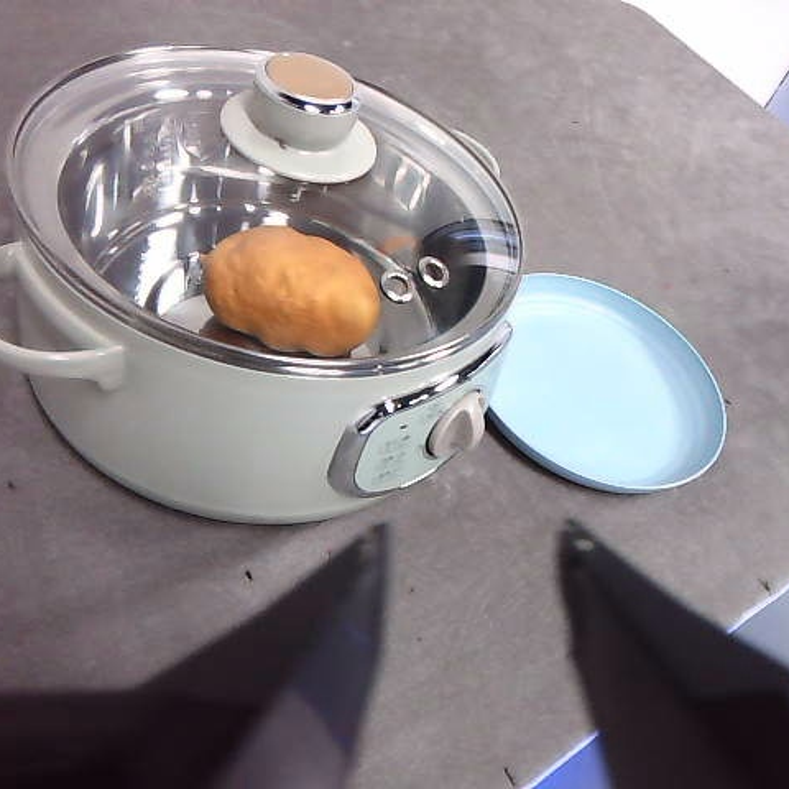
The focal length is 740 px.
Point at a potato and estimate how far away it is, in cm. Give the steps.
Pixel: (283, 286)
Endpoints: (204, 264), (378, 319)
Apparent span = √((378 − 204)² + (319 − 264)²) = 182 px
Actual span ≈ 9.2 cm
Distance = focal length × actual span ÷ apparent span = 740 × 9.2 ÷ 182 = 37.4 cm
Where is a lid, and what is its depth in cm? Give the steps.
Pixel: (129, 176)
Endpoints: (14, 195), (516, 227)
Apparent span = √((516 − 14)² + (227 − 195)²) = 503 px
Actual span ≈ 23.7 cm
Distance = focal length × actual span ÷ apparent span = 740 × 23.7 ÷ 503 = 34.9 cm
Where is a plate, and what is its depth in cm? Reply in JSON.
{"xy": [607, 398], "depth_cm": 54.0}
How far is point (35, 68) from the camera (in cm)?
59.2
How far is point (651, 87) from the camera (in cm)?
96.7
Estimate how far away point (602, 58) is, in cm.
98.0
